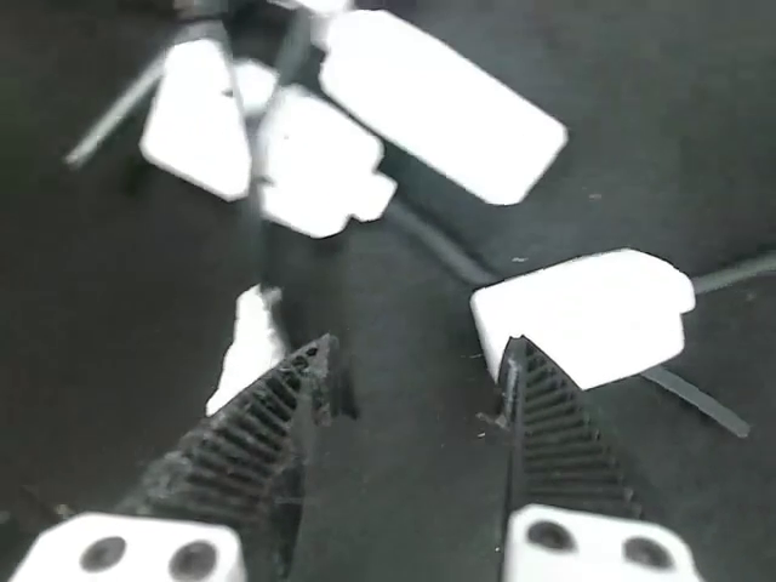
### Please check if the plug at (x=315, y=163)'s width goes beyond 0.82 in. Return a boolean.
True

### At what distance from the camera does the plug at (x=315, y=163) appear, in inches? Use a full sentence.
Looking through the camera, the plug at (x=315, y=163) is about 5.2 in away.

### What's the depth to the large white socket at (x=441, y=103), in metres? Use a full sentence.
From the viewpoint of this photo, the large white socket at (x=441, y=103) is 0.123 m away.

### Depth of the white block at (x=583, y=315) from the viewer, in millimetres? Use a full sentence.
The white block at (x=583, y=315) has a depth from the camera of 141 mm.

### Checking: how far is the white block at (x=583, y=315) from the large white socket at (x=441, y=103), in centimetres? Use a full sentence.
The 3D distance between the white block at (x=583, y=315) and the large white socket at (x=441, y=103) comes to 6.4 cm.

